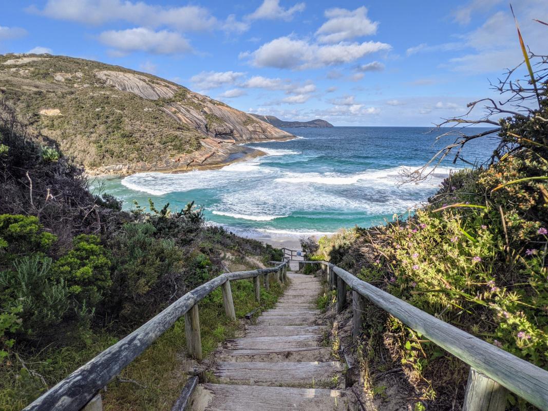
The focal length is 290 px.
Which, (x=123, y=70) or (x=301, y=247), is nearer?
(x=301, y=247)

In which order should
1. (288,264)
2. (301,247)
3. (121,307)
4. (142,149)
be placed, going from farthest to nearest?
(142,149) → (301,247) → (288,264) → (121,307)

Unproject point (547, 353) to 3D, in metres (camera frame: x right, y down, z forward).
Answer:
(1.47, 0.79, 1.49)

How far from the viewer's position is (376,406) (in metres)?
2.17

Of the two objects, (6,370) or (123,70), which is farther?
(123,70)

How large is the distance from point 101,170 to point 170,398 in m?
39.1

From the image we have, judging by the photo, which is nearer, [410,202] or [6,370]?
[6,370]

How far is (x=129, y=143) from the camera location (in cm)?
3966

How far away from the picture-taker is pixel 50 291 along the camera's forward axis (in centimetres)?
257

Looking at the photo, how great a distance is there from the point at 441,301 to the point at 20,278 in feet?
11.5

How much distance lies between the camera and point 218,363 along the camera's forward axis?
10.6ft

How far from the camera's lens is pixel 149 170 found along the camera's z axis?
38.2m

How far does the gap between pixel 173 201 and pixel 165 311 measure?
2621 centimetres

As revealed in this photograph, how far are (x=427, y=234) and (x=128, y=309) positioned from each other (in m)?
3.59

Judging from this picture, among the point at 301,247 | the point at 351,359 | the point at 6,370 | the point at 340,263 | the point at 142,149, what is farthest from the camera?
the point at 142,149

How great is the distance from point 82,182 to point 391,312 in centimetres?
609

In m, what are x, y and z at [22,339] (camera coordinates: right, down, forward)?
(-1.97, 1.06, 2.39)

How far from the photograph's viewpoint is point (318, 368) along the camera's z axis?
298 centimetres

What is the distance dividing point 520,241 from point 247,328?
3855 mm

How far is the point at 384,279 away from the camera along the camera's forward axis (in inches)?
133

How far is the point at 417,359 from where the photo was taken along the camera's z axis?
7.36 feet

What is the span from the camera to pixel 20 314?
7.68 ft

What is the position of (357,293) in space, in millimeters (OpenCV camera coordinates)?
(922, 966, 3170)
